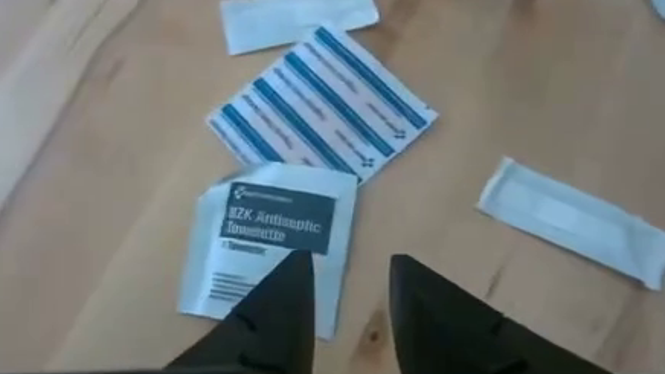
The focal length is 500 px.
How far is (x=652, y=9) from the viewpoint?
0.19 m

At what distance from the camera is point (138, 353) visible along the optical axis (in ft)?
0.52

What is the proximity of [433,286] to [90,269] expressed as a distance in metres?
0.13

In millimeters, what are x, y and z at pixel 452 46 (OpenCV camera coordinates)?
(46, -54, 191)

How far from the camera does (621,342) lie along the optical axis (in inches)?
6.04

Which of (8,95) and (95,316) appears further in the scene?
(8,95)

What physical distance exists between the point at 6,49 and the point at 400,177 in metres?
0.17

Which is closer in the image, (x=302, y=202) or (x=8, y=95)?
(x=302, y=202)

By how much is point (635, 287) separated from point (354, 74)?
0.12m

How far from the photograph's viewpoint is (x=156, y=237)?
0.561 ft

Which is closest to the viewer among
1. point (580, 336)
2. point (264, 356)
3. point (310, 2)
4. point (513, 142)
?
point (264, 356)

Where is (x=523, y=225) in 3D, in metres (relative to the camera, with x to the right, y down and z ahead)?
(0.063, 0.013, 0.167)

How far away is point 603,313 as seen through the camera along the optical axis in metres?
0.16

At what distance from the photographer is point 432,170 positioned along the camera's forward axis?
17.5cm

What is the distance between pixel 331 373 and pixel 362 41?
0.400 feet

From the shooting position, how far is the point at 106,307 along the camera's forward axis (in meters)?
0.16

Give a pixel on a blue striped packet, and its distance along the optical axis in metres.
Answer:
[322,98], 0.185 metres

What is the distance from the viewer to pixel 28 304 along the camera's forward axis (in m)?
0.17
